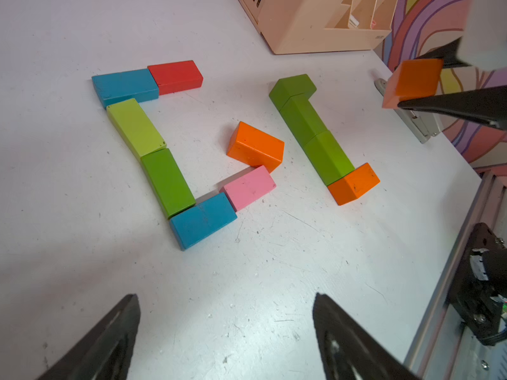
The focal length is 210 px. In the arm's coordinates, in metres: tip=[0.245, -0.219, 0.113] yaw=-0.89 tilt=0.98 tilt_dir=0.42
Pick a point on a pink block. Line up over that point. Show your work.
Pink block: at (253, 185)
Spot straight below the gripper: (182, 303)
Error right in the picture ~ 0.066 m
Error up in the picture ~ 0.106 m
Picture right, in the arm's axes = (cos(yaw), sin(yaw)) = (cos(-0.89), sin(-0.89)) = (0.629, -0.777)
Picture up, in the arm's axes = (-sin(yaw), cos(yaw)) = (0.777, 0.629)
Move = error right * picture right + error up * picture up = 0.066 * (0.629, -0.777) + 0.106 * (0.777, 0.629) = (0.124, 0.015) m
New position = tip + move = (0.245, -0.219) + (0.124, 0.015) = (0.369, -0.204) m
Distance to move = sqrt(0.124**2 + 0.015**2) = 0.125 m
Already lined up (within 0.02 m)? 0.125 >= 0.02, so no
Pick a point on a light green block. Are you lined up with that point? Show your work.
Light green block: at (137, 131)
Spot straight below the gripper: (182, 303)
Error right in the picture ~ -0.060 m
Error up in the picture ~ 0.142 m
Picture right, in the arm's axes = (cos(yaw), sin(yaw)) = (cos(-0.89), sin(-0.89)) = (0.629, -0.777)
Picture up, in the arm's axes = (-sin(yaw), cos(yaw)) = (0.777, 0.629)
Move = error right * picture right + error up * picture up = -0.060 * (0.629, -0.777) + 0.142 * (0.777, 0.629) = (0.073, 0.136) m
New position = tip + move = (0.245, -0.219) + (0.073, 0.136) = (0.318, -0.083) m
Distance to move = sqrt(0.073**2 + 0.136**2) = 0.154 m
Lined up (within 0.02 m)? 0.154 >= 0.02, so no
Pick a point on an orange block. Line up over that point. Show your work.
Orange block: at (258, 149)
Spot straight below the gripper: (182, 303)
Error right in the picture ~ 0.066 m
Error up in the picture ~ 0.141 m
Picture right, in the arm's axes = (cos(yaw), sin(yaw)) = (cos(-0.89), sin(-0.89)) = (0.629, -0.777)
Picture up, in the arm's axes = (-sin(yaw), cos(yaw)) = (0.777, 0.629)
Move = error right * picture right + error up * picture up = 0.066 * (0.629, -0.777) + 0.141 * (0.777, 0.629) = (0.151, 0.037) m
New position = tip + move = (0.245, -0.219) + (0.151, 0.037) = (0.396, -0.182) m
Distance to move = sqrt(0.151**2 + 0.037**2) = 0.155 m
Already lined up (within 0.02 m)? 0.155 >= 0.02, so no
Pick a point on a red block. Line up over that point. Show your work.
Red block: at (177, 77)
Spot straight below the gripper: (182, 303)
Error right in the picture ~ -0.028 m
Error up in the picture ~ 0.224 m
Picture right, in the arm's axes = (cos(yaw), sin(yaw)) = (cos(-0.89), sin(-0.89)) = (0.629, -0.777)
Picture up, in the arm's axes = (-sin(yaw), cos(yaw)) = (0.777, 0.629)
Move = error right * picture right + error up * picture up = -0.028 * (0.629, -0.777) + 0.224 * (0.777, 0.629) = (0.156, 0.163) m
New position = tip + move = (0.245, -0.219) + (0.156, 0.163) = (0.401, -0.056) m
Distance to move = sqrt(0.156**2 + 0.163**2) = 0.226 m
Already lined up (within 0.02 m)? 0.226 >= 0.02, so no
